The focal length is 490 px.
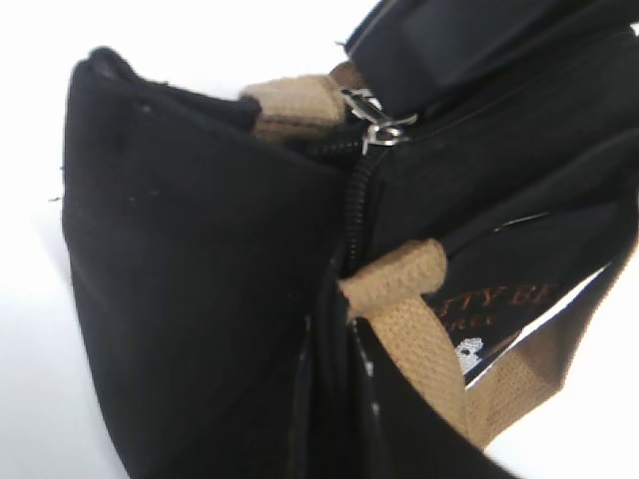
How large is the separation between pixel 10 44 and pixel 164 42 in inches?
3.67

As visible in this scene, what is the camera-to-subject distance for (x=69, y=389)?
231mm

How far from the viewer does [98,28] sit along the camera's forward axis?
330mm

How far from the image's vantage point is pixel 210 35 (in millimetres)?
347

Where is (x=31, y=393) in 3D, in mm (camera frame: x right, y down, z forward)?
(-134, 77, 227)

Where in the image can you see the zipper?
[353, 211]

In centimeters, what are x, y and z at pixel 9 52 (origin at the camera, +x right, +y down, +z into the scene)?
(-19.6, -10.8, 30.9)

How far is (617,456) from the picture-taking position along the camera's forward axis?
26.3cm

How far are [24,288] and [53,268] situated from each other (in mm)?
16

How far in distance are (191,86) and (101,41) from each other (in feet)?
0.216

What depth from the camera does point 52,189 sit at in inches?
10.77

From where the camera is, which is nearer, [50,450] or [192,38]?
[50,450]

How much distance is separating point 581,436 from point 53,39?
1.293ft

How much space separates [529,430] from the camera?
260mm

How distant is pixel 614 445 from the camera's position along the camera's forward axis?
26.6 cm

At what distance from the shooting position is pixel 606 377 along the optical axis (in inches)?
11.12
